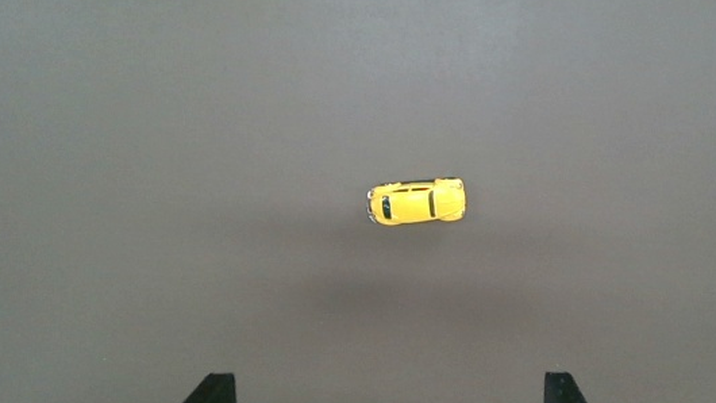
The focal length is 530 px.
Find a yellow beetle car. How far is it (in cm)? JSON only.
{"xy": [418, 200], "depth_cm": 56.8}
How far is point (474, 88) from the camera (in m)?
0.581
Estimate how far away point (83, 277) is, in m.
0.617
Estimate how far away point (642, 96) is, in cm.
58.1
